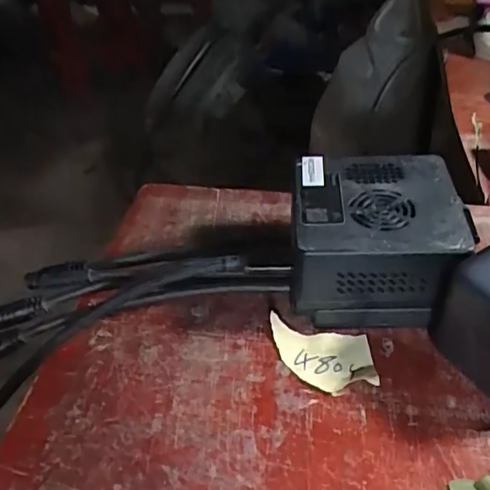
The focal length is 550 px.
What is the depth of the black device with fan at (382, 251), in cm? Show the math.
Endpoints: (295, 240), (476, 240)
True size: about 8.8 cm
Size in the image = 476 - 295 = 181 px
Distance from the camera = focal length * true size / size in the image = 550 * 8.8 / 181 = 26.7 cm
